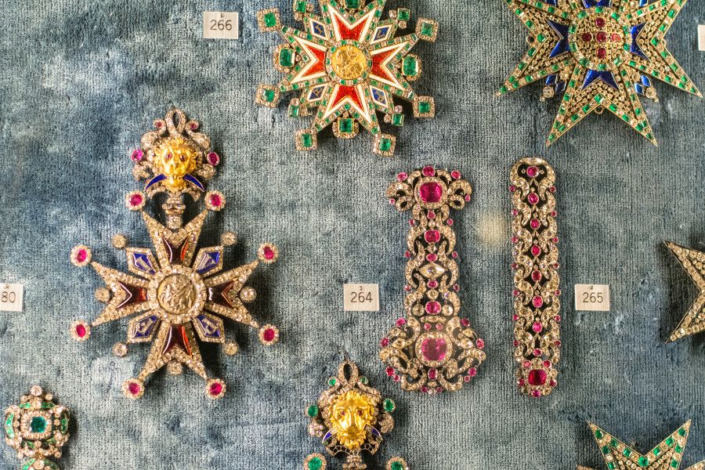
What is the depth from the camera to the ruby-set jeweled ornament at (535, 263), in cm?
41.3
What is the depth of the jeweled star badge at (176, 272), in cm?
39.8
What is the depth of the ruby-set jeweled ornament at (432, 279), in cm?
40.8
